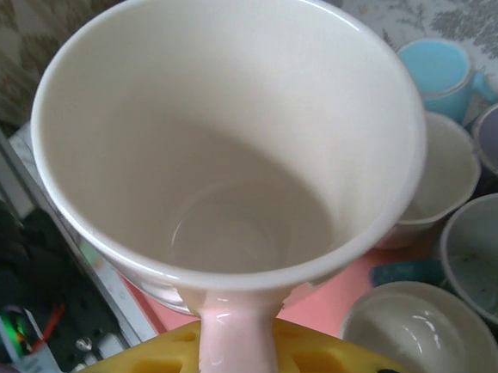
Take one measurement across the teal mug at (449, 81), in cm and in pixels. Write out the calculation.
True size: about 6.3 cm
Edge pixels: (424, 39), (466, 109)
Apparent size = sqrt((466 - 424)^2 + (109 - 39)^2) = 82 px
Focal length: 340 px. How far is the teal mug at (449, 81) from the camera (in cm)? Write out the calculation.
Depth = focal length * true size / apparent size = 340 * 6.3 / 82 = 26.1 cm
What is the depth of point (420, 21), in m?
0.388
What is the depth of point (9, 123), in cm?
54.7
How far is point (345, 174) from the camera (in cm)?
10.8
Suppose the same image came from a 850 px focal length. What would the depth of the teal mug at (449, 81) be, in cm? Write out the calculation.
Depth = focal length * true size / apparent size = 850 * 6.3 / 82 = 65.3 cm
